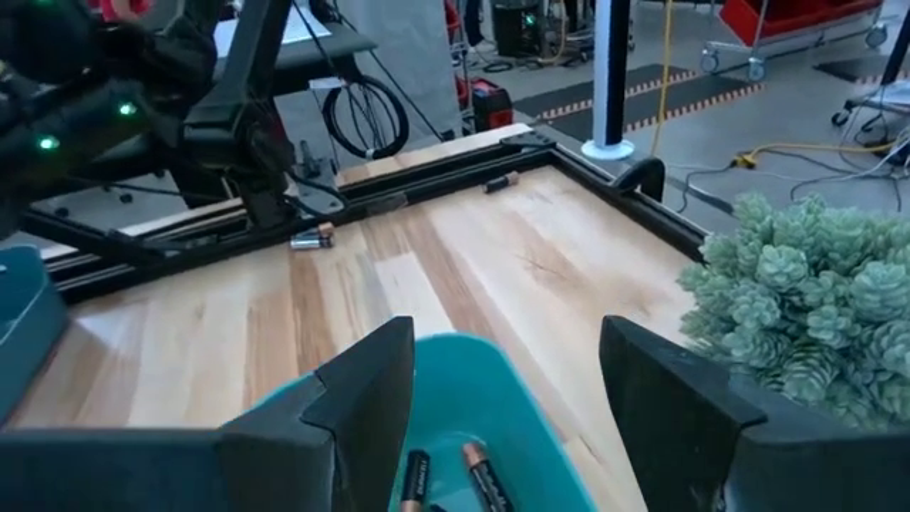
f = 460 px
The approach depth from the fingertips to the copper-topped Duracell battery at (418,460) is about 12 centimeters.
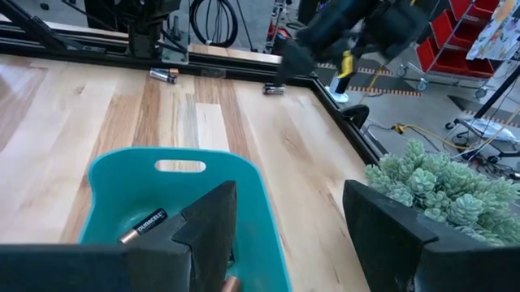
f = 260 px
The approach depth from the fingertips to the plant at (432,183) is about 9 centimeters.
